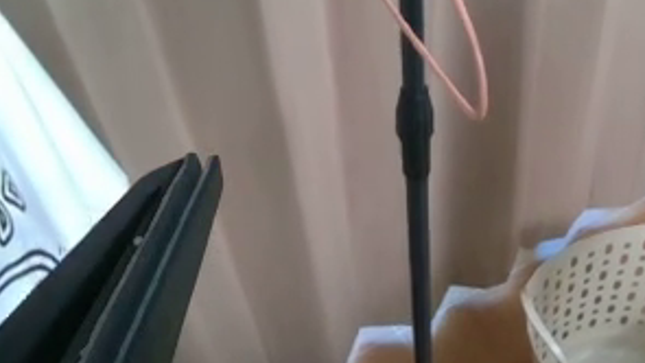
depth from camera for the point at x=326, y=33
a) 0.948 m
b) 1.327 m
a
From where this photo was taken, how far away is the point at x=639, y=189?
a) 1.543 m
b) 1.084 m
a
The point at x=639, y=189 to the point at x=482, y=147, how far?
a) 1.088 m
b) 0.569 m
b
